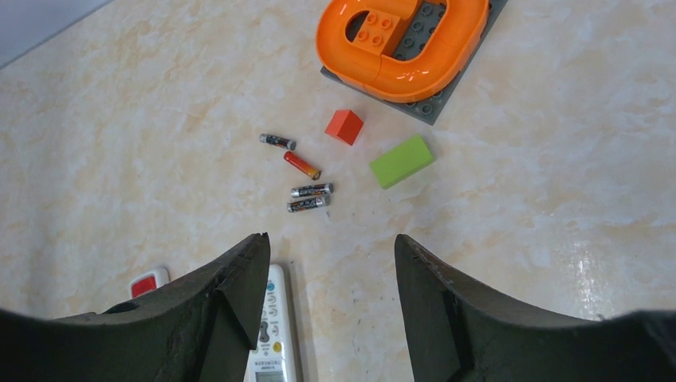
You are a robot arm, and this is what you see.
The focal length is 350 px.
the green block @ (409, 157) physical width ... 1 inch
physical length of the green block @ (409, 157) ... 2 inches
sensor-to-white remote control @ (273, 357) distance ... 12 inches
